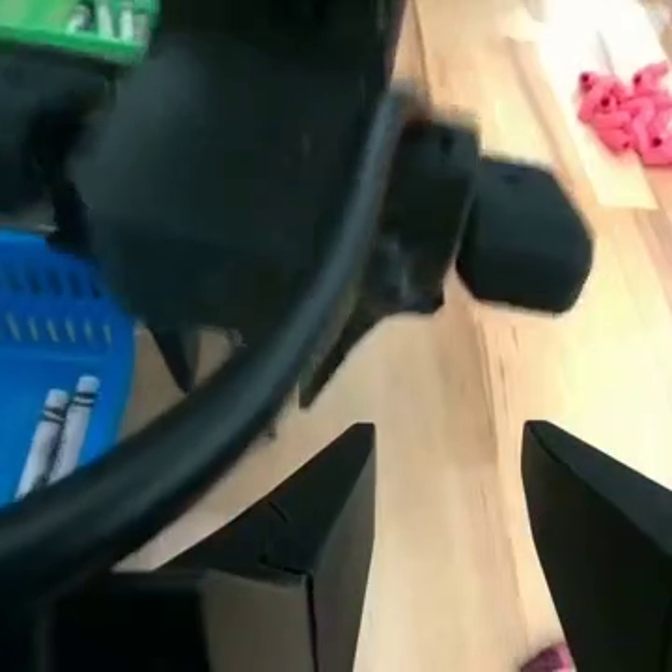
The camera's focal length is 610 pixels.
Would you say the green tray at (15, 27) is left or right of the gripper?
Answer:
left
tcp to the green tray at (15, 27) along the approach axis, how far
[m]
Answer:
0.215 meters
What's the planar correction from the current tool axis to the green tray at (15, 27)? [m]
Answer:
0.189 meters left and 0.094 meters up
